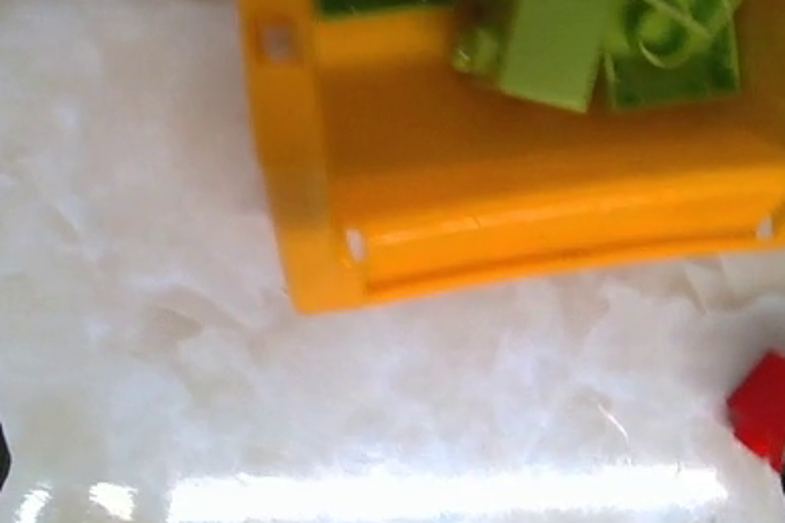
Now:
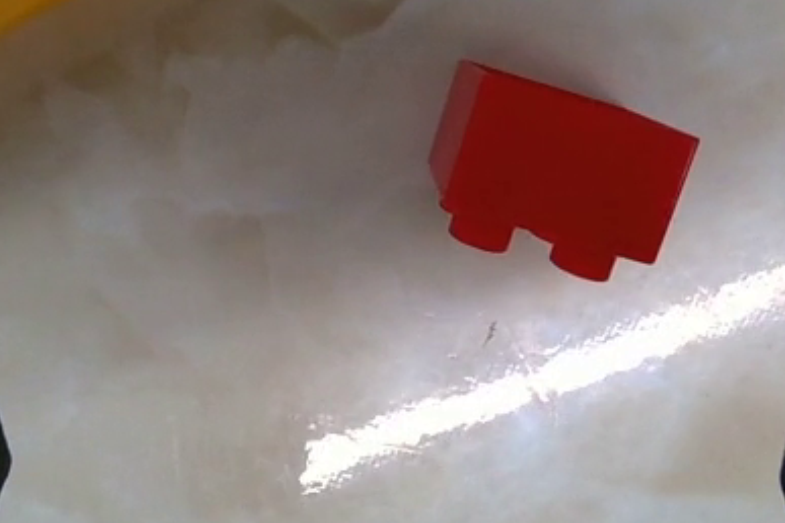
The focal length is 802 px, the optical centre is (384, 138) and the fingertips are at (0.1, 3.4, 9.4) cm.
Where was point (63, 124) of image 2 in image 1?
[525, 294]
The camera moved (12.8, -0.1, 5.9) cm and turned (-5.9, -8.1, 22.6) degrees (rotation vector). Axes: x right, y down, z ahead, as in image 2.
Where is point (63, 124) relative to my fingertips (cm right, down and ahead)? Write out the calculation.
In image 1: (525, 294)
Lens distortion: small
Corrected for the turn = (525, 294) rotated by (5.9, 8.1, -22.6) degrees = (676, 126)
Disparity in x = 676 - 63 = 613 px
Pixels from centre = 676 - 384 = 292 px
Depth = (focal length * move right - pixels from centre * move ahead) / disparity = (802 * 12.8 - 292 * 5.9) / 613 = (10265.6 - 1722.8) / 613 = 8542.8 / 613 = 13.9 cm
Right of the camera = (x - centre x) * depth / focal length = (63 - 384) * 13.9 / 802 = -5.6 cm
Down from the camera = (y - centre y) * depth / focal length = (124 - 138) * 13.9 / 802 = -0.2 cm
From the fingertips = (right, down, depth) - fingertips = (-5.6, -0.2, 13.9) - (0.1, 3.4, 9.4) = (-5.7, -3.6, 4.5) cm
Between the fingers? no
